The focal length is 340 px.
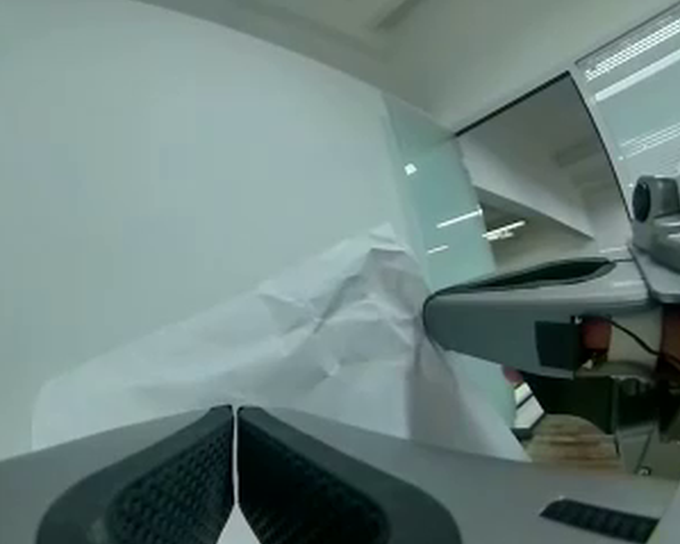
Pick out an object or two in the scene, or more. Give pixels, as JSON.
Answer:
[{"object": "sheet", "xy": [289, 342]}]

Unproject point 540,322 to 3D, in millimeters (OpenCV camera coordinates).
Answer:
(84, 21, 142)

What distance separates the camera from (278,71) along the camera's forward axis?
1.498 metres

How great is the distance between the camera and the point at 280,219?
1297mm

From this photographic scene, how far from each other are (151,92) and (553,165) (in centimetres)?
530.8

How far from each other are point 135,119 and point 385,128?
144.9cm

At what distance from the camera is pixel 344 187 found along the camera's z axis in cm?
160.0

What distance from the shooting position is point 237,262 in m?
1.126

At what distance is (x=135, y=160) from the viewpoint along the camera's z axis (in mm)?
933

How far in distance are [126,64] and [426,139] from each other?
186.5 cm

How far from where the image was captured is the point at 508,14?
85.12 inches

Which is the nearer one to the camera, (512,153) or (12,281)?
(12,281)

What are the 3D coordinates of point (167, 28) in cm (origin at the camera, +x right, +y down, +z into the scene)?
(-67.1, -104.3, 111.5)

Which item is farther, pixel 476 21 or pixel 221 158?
pixel 476 21

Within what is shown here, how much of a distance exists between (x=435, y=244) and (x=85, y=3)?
2.082m

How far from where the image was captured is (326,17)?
86.84 inches

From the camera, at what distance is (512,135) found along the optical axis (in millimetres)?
3647

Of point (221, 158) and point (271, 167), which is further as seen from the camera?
point (271, 167)
